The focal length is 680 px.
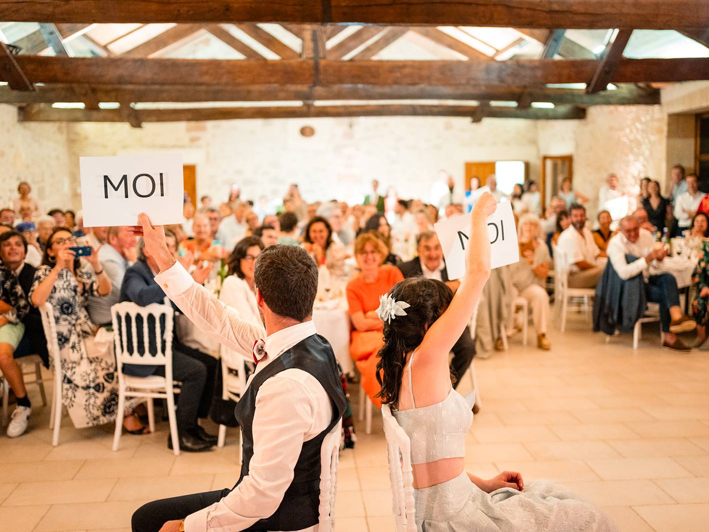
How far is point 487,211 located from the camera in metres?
1.87

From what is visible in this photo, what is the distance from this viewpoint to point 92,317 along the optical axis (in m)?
4.08

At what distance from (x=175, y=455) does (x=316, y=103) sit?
10939mm

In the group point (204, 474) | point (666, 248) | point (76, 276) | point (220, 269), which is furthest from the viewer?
point (666, 248)

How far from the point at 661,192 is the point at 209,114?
298 inches

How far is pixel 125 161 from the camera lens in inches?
78.4

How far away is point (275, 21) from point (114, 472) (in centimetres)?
325

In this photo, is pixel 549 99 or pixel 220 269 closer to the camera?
pixel 220 269

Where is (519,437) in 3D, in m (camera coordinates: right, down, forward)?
(0.94, 0.98, 3.85)

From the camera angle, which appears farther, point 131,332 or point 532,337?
point 532,337

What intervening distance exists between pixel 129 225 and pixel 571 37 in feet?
29.8

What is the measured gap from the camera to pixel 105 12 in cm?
485

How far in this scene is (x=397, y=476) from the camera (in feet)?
5.65

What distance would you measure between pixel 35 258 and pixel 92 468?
333 cm

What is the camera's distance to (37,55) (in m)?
7.00

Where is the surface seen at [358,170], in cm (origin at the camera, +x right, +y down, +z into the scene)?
(10, -204, 1449)

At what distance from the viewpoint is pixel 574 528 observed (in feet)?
5.70

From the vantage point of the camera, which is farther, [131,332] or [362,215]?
[362,215]

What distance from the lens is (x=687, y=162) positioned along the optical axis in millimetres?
9771

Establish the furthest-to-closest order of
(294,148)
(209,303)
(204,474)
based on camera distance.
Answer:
(294,148) > (204,474) > (209,303)

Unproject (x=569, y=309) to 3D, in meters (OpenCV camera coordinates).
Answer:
(2.52, 0.51, 7.91)

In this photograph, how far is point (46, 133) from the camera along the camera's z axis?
12.9m

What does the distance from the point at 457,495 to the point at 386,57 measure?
13.2 meters
